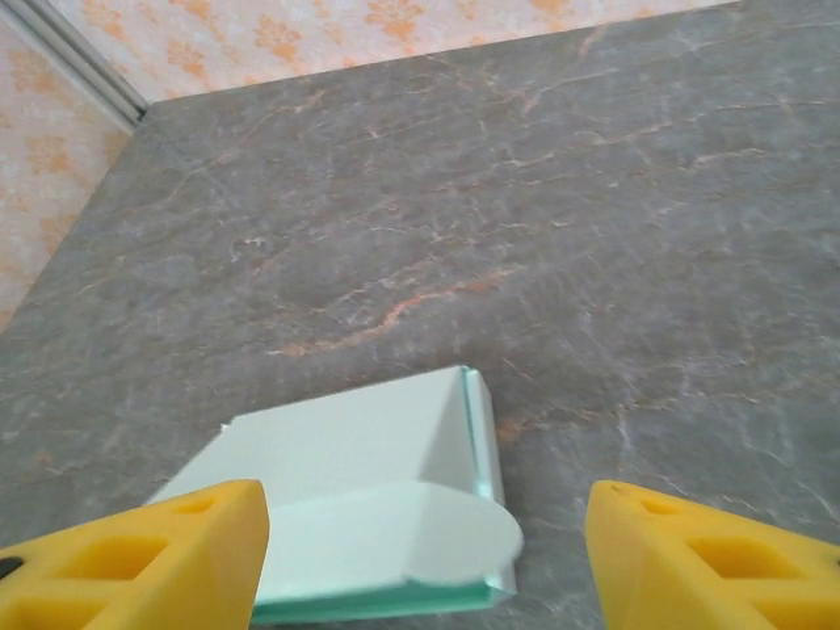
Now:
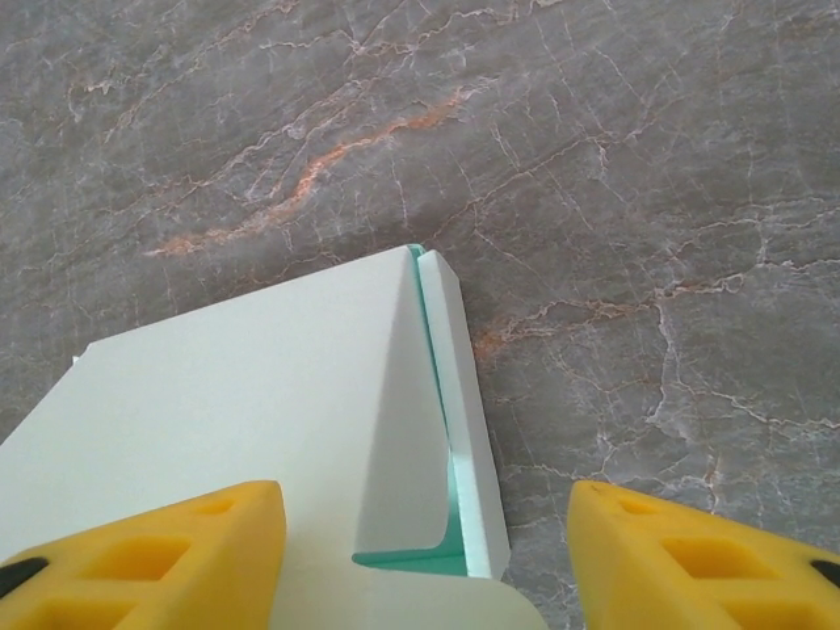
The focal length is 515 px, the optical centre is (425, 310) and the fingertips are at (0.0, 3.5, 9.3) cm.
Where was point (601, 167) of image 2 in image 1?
[587, 325]
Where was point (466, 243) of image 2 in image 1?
[497, 365]
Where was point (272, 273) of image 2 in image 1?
[359, 374]
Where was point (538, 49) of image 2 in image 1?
[552, 250]
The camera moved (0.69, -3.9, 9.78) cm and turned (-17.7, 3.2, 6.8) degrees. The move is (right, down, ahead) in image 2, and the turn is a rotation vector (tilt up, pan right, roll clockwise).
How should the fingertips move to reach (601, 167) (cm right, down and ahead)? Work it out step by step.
In image 1: (587, 325)
Lens distortion: small
Corrected for the turn = (587, 325) rotated by (17.7, -3.2, -6.8) degrees = (553, 145)
Shift in x = 553 - 601 = -48 px
Pixels from centre = 553 - 425 = 128 px
Depth = (focal length * move right - pixels from centre * move ahead) / shift = (515 * 0.69 - 128 * 9.78) / (-48) = (355.35 - 1251.84) / (-48) = -896.49 / (-48) = 18.7 cm
Right of the camera = (x - centre x) * depth / focal length = (601 - 425) * 18.7 / 515 = 6.4 cm
Down from the camera = (y - centre y) * depth / focal length = (167 - 310) * 18.7 / 515 = -5.2 cm
From the fingertips = (right, down, depth) - fingertips = (6.4, -5.2, 18.7) - (0.0, 3.5, 9.3) = (6.4, -8.7, 9.4) cm
Between the fingers? no
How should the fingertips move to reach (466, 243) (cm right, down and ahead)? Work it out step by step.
In image 1: (497, 365)
Lens distortion: small
Corrected for the turn = (497, 365) rotated by (17.7, -3.2, -6.8) degrees = (465, 197)
Shift in y = 197 - 243 = -46 px
Pixels from centre = 197 - 310 = -113 px
Depth = (focal length * move down - pixels from centre * move ahead) / shift = (515 * (-3.9) - (-113) * 9.78) / (-46) = (-2008.5 - (-1105.14)) / (-46) = -903.36 / (-46) = 19.6 cm
Right of the camera = (x - centre x) * depth / focal length = (466 - 425) * 19.6 / 515 = 1.6 cm
Down from the camera = (y - centre y) * depth / focal length = (243 - 310) * 19.6 / 515 = -2.5 cm
From the fingertips = (right, down, depth) - fingertips = (1.6, -2.5, 19.6) - (0.0, 3.5, 9.3) = (1.6, -6.0, 10.3) cm
Between the fingers? no
